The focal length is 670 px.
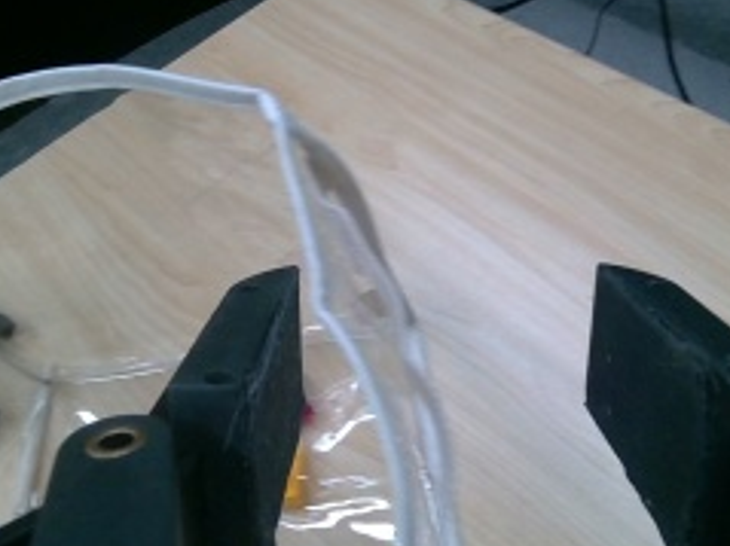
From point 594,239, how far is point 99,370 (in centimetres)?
33.3

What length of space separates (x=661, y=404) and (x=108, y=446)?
0.062 metres

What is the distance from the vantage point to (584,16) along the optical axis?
59.98 inches

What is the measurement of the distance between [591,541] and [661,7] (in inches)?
59.08

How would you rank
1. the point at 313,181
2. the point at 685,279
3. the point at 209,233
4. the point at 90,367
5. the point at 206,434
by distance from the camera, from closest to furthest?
the point at 206,434 → the point at 313,181 → the point at 685,279 → the point at 90,367 → the point at 209,233

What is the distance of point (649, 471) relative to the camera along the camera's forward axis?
0.082 m

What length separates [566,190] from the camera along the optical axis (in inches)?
17.96

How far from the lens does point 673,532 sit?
3.00 inches

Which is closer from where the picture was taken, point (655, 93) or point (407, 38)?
point (655, 93)

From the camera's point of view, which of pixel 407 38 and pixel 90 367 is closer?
pixel 90 367

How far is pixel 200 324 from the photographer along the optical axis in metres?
0.442

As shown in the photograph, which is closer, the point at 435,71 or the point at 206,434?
the point at 206,434

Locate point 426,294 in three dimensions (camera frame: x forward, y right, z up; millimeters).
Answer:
(428, 40, -14)

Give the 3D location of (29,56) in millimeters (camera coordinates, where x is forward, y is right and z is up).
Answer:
(1324, -660, 428)

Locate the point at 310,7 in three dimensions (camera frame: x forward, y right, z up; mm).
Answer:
(619, -51, 248)

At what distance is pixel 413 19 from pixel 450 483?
0.408m

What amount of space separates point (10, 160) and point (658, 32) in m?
1.492

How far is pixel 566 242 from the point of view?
1.422 ft

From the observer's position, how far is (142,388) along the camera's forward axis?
0.422m

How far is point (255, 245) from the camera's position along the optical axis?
47.2 centimetres

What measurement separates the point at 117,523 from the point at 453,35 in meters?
0.566

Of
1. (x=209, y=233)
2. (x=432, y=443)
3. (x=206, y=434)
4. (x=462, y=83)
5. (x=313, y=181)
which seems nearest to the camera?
(x=206, y=434)

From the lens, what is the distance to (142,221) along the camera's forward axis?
0.502 m
